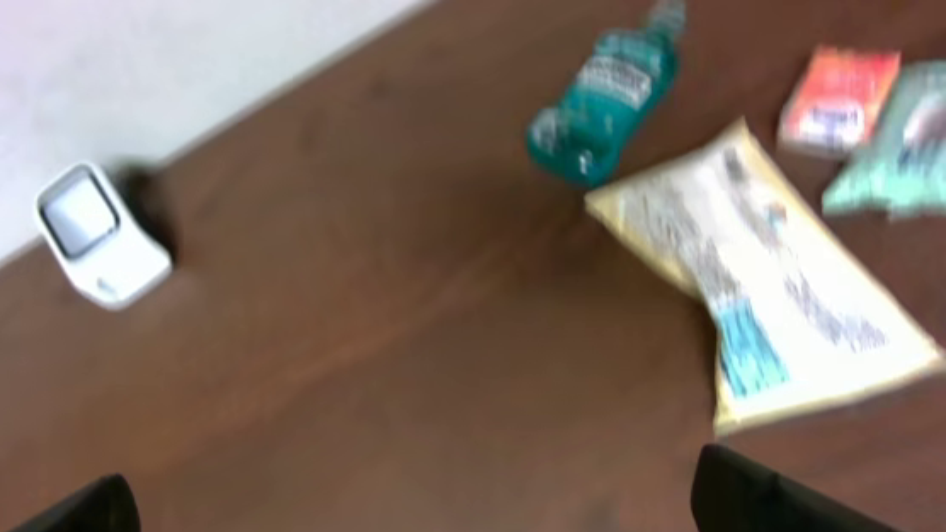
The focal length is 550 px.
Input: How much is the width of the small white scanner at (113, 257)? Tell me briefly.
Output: Somewhere near 9 centimeters.
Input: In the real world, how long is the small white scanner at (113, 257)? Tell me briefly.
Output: 14 centimeters, roughly.
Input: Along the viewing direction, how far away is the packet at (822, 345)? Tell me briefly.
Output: That's 36 centimeters.
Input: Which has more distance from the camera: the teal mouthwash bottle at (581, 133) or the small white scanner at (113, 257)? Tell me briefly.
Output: I think the small white scanner.
